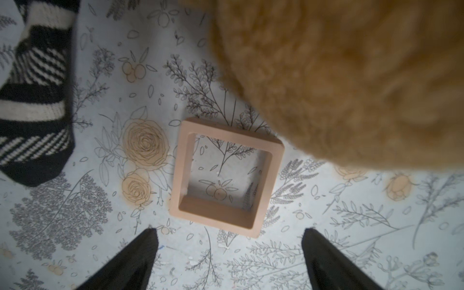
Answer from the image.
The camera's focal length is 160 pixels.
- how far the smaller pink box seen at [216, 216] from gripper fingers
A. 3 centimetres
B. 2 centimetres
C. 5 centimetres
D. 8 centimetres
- A. 3 centimetres
